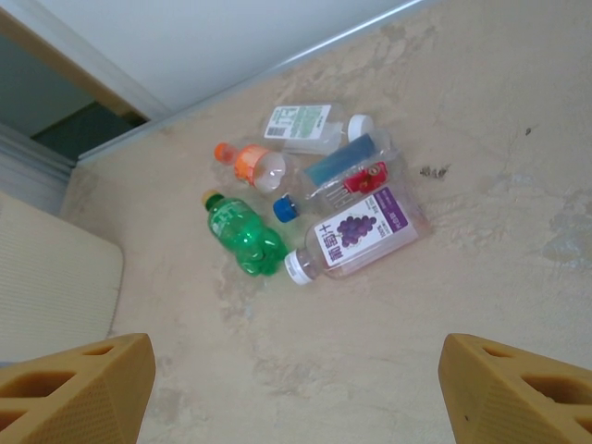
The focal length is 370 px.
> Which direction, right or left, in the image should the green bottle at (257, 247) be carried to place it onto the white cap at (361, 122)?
right
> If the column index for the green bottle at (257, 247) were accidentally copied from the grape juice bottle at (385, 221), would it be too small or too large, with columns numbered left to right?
too large
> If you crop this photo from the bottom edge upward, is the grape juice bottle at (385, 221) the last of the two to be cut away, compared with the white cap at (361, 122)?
no
